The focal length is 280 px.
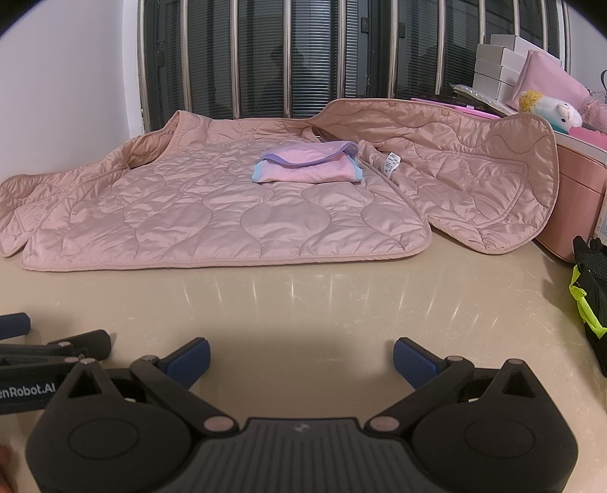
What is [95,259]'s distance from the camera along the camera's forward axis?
0.732 ft

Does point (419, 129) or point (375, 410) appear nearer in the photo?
point (375, 410)

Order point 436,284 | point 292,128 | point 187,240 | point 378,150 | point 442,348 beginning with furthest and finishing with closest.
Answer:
point 292,128 → point 378,150 → point 187,240 → point 436,284 → point 442,348

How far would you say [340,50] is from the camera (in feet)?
1.721

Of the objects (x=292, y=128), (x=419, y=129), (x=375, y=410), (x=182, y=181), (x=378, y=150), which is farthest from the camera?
(x=292, y=128)

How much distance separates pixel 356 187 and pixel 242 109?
1.623ft

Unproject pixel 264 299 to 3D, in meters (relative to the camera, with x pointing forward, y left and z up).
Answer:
(0.195, 0.028, -0.016)

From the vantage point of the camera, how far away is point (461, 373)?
0.077 meters

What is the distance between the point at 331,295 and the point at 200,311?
0.091 m

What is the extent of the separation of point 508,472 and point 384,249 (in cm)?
20.9

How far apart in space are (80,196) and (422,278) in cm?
47.9

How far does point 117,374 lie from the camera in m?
0.074

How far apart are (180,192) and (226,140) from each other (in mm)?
351

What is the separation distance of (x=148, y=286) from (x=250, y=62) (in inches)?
25.94

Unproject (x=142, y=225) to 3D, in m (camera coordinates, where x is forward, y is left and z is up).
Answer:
(0.271, 0.176, 0.055)

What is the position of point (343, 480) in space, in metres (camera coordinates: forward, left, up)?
(0.040, -0.007, -0.036)

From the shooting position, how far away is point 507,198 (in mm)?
287

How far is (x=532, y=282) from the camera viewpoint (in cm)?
20.9

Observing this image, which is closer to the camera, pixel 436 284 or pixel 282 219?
pixel 436 284

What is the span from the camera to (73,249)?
0.768 feet

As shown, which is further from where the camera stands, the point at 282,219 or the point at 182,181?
the point at 182,181

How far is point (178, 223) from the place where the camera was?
27.1 centimetres

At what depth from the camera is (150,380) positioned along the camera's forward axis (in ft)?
0.230
